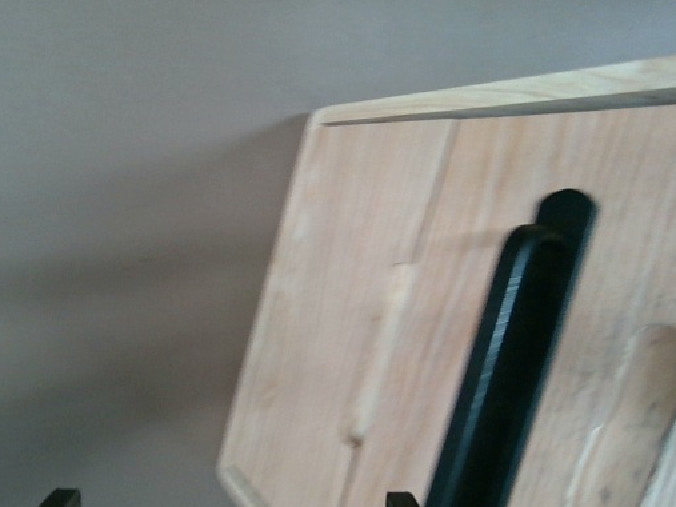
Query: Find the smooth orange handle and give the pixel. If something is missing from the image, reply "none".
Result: none
